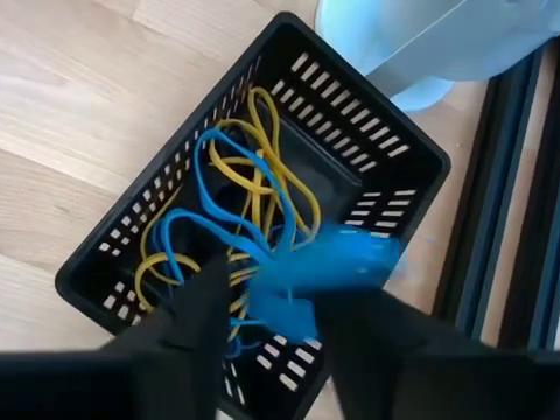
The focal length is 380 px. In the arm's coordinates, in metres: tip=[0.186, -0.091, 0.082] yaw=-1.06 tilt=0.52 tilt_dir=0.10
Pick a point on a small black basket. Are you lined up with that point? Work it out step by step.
Small black basket: pixel (252, 222)
Going straight down, the gripper lands at: (216, 263)
Error right in the picture ~ 0.010 m
Error up in the picture ~ 0.021 m
Picture right, in the arm's axes = (cos(yaw), sin(yaw)) = (cos(-1.06), sin(-1.06)) = (0.489, -0.872)
Picture up, in the arm's axes = (-sin(yaw), cos(yaw)) = (0.872, 0.489)
Move = error right * picture right + error up * picture up = 0.010 * (0.489, -0.872) + 0.021 * (0.872, 0.489) = (0.023, 0.002) m
Target = tip + move = (0.186, -0.091) + (0.023, 0.002) = (0.209, -0.089) m
Distance to move = sqrt(0.023**2 + 0.002**2) = 0.023 m
Lined up (within 0.02 m)? 0.023 >= 0.02, so no
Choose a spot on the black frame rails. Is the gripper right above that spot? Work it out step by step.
Black frame rails: pixel (520, 233)
Going straight down, the gripper lands at: (216, 263)
Error right in the picture ~ 0.215 m
Error up in the picture ~ 0.019 m
Picture right, in the arm's axes = (cos(yaw), sin(yaw)) = (cos(-1.06), sin(-1.06)) = (0.489, -0.872)
Picture up, in the arm's axes = (-sin(yaw), cos(yaw)) = (0.872, 0.489)
Move = error right * picture right + error up * picture up = 0.215 * (0.489, -0.872) + 0.019 * (0.872, 0.489) = (0.122, -0.178) m
Target = tip + move = (0.186, -0.091) + (0.122, -0.178) = (0.308, -0.269) m
Distance to move = sqrt(0.122**2 + (-0.178)**2) = 0.216 m
Lined up (within 0.02 m)? 0.216 >= 0.02, so no
